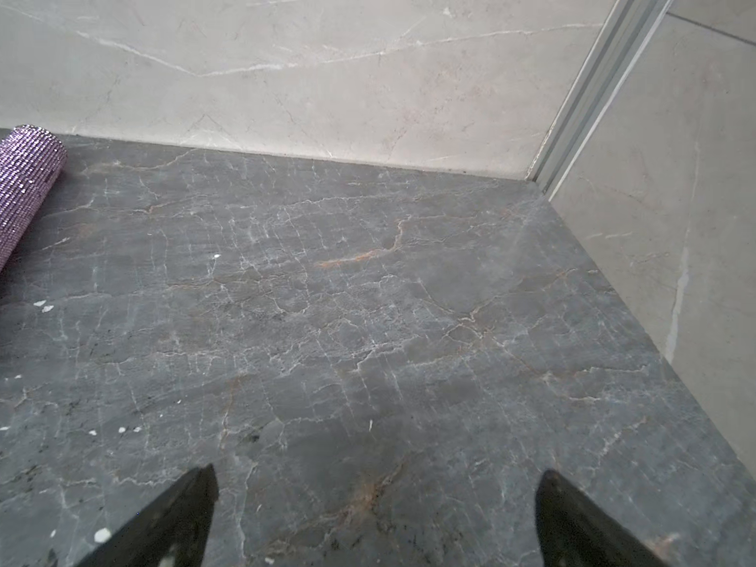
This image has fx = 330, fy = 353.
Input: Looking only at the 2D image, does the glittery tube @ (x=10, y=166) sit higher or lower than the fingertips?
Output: higher
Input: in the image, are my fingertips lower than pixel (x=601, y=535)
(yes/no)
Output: no
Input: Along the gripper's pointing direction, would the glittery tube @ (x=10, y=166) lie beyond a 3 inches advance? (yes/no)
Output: yes
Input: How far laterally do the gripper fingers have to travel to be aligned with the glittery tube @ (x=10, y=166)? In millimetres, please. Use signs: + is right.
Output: -262
